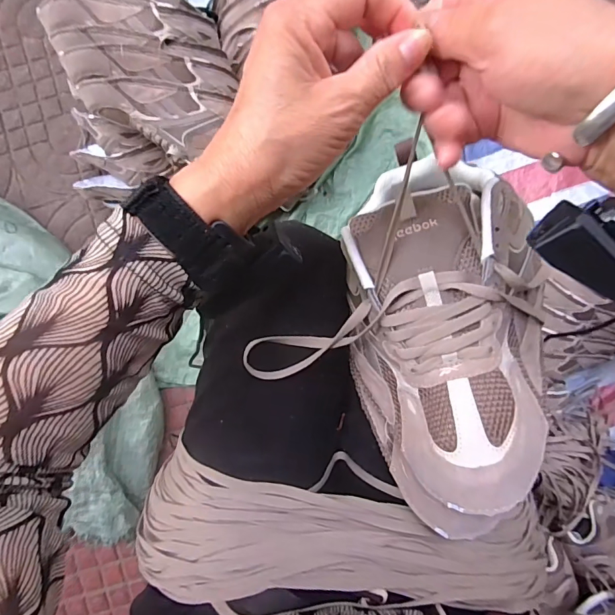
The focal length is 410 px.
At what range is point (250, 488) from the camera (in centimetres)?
33.4

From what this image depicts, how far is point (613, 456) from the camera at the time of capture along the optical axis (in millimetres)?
784

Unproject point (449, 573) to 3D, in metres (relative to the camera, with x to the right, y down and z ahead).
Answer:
(0.105, 0.197, 0.307)

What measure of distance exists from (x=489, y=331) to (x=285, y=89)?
198mm

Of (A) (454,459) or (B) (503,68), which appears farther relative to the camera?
(A) (454,459)

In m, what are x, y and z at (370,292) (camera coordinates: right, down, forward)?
(0.044, -0.011, 0.290)

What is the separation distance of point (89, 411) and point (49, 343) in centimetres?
4.4

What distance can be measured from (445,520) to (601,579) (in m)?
0.48

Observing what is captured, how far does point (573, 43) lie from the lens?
0.517 feet

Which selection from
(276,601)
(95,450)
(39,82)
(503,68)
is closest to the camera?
(503,68)

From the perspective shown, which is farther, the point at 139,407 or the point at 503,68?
the point at 139,407

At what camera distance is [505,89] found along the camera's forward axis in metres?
0.18

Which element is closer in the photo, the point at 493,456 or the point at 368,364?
the point at 493,456

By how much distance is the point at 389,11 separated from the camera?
0.20 m

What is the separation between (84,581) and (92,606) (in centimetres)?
4.8

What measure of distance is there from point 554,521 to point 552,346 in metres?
0.27

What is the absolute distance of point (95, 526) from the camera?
2.332ft

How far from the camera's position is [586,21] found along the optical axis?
158mm

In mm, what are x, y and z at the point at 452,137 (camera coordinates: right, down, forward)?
(73, -85, 208)

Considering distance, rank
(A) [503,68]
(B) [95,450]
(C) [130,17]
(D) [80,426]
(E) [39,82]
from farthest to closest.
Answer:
1. (E) [39,82]
2. (B) [95,450]
3. (C) [130,17]
4. (D) [80,426]
5. (A) [503,68]

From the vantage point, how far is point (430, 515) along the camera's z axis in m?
0.30

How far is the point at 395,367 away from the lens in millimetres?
303

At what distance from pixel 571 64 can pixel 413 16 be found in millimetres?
79
